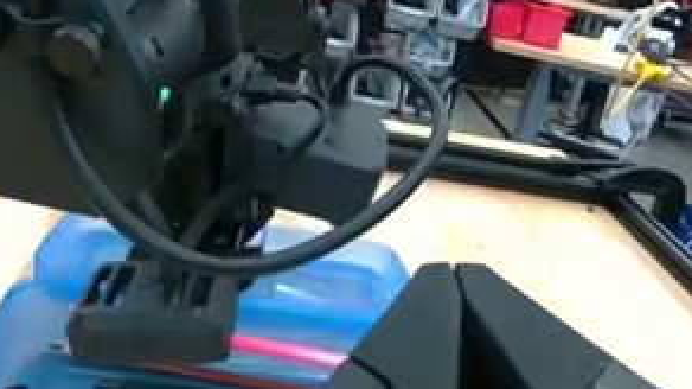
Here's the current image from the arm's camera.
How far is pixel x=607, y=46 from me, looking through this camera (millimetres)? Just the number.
2470

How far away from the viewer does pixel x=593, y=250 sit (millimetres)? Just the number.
653

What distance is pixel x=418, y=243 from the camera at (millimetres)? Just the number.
591

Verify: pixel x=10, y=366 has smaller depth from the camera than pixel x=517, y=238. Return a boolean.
True

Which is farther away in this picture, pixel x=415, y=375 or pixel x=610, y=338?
pixel x=610, y=338

